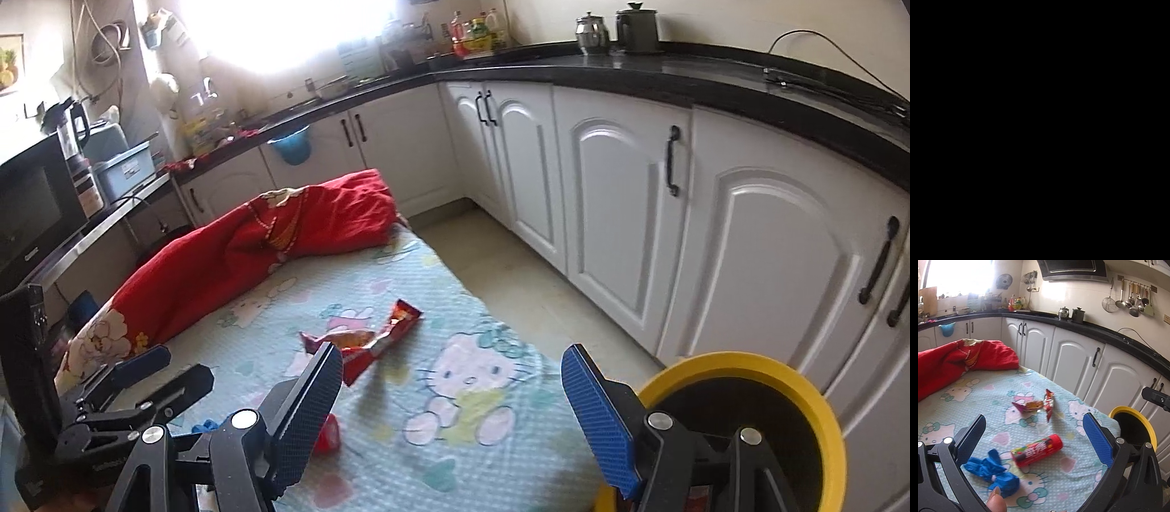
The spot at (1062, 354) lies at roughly 86.0 cm from the camera.
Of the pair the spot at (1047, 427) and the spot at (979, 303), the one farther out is the spot at (979, 303).
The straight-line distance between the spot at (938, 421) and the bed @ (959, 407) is 6.8 cm.
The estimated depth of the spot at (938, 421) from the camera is 18.4 cm.
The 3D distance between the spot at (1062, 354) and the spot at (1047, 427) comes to 69.9 cm.
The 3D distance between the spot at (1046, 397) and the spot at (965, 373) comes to 29.6 cm.
